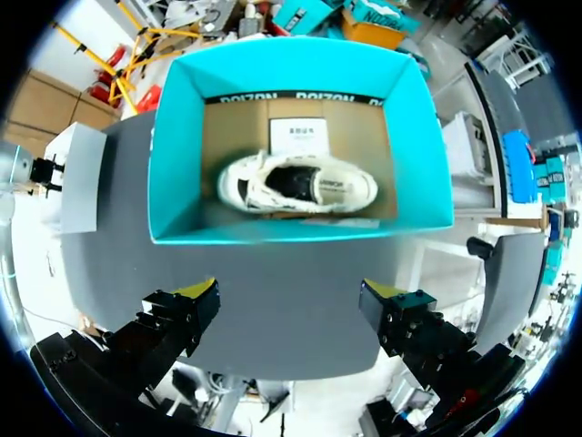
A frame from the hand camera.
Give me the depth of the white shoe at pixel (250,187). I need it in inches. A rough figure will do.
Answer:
11 inches.
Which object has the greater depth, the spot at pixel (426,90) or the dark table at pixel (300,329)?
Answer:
The dark table at pixel (300,329).
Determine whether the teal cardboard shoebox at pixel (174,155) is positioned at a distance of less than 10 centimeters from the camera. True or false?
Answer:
False.
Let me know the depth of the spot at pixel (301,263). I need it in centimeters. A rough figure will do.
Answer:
35 centimeters.
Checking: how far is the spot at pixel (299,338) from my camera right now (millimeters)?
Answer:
352 millimeters.
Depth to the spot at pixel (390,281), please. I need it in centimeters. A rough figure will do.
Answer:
35 centimeters.
